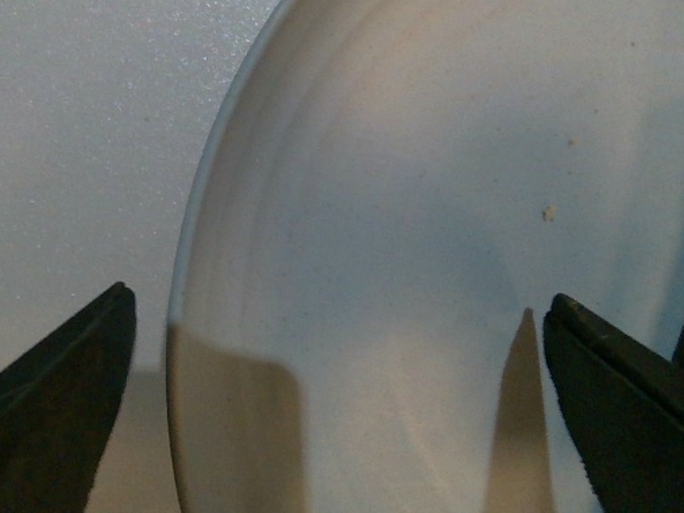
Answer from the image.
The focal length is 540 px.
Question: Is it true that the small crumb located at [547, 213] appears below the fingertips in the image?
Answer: No.

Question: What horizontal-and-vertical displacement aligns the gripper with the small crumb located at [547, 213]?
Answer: Right: 4.3 cm and up: 1.3 cm.

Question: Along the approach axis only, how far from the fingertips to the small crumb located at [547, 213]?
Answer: Around 1.4 cm.

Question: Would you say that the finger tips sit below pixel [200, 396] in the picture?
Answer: No.

